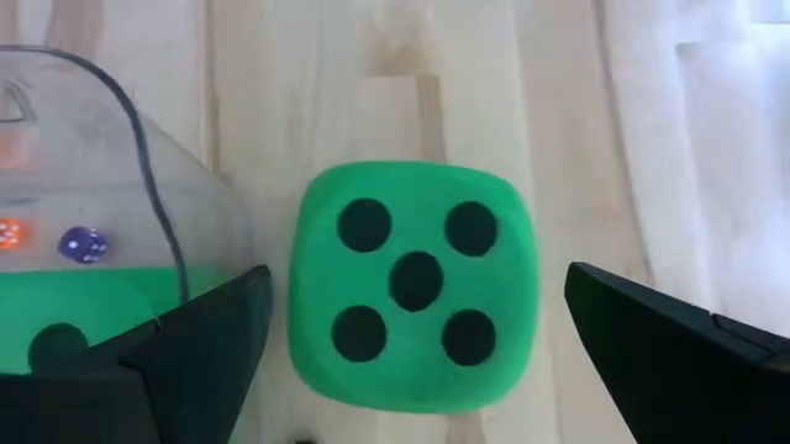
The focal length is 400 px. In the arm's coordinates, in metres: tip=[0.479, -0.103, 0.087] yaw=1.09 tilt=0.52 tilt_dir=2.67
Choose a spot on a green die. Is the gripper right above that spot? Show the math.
Green die: pixel (415, 264)
Where the gripper would land: (426, 290)
Gap right in the picture ≈ -0.004 m
Gap up in the picture ≈ 0.007 m
Picture right, in the arm's axes = (cos(yaw), sin(yaw)) = (cos(1.09), sin(1.09)) = (0.462, 0.887)
Picture up, in the arm's axes = (-sin(yaw), cos(yaw)) = (-0.887, 0.462)
Move = gap right × picture right + gap up × picture up = -0.004 × (0.462, 0.887) + 0.007 × (-0.887, 0.462) = (-0.008, 0.000) m
Goal = tip + move = (0.479, -0.103) + (-0.008, 0.000) = (0.471, -0.103) m
Distance to move = √((-0.008)² + 0.000²) = 0.008 m
Lined up (within 0.02 m)? 0.008 < 0.02, so yes
